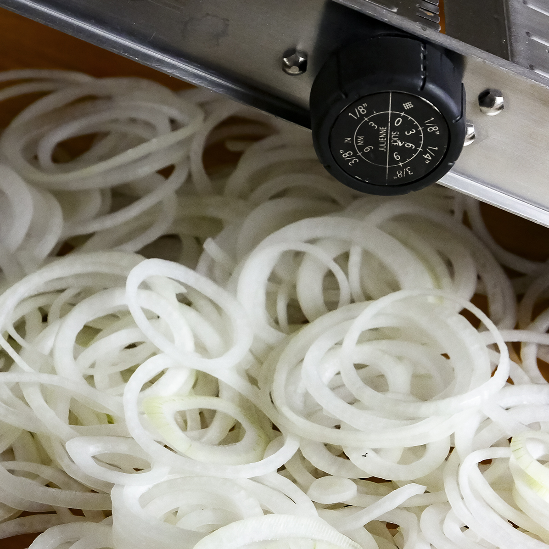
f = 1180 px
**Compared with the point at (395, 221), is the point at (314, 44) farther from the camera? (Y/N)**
N

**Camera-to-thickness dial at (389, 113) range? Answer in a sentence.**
The thickness dial at (389, 113) sits 0.297 m from the camera.

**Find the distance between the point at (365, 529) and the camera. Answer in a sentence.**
The point at (365, 529) has a depth from the camera of 0.328 m.

